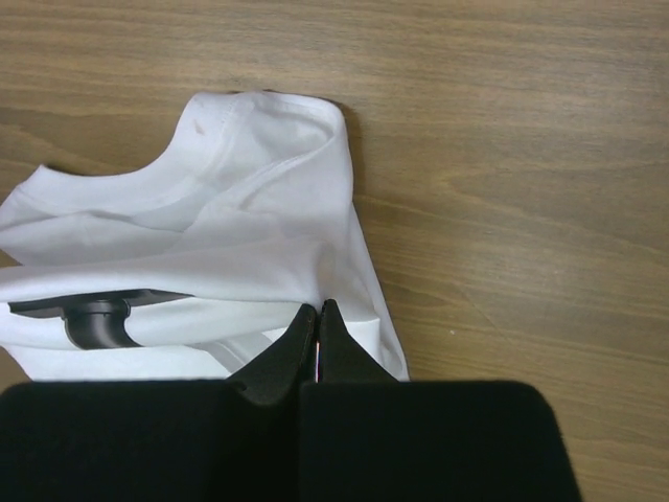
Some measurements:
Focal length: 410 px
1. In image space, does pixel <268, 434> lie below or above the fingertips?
Below
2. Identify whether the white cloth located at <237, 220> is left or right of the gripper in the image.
Left
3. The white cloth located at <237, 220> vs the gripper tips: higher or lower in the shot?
Higher
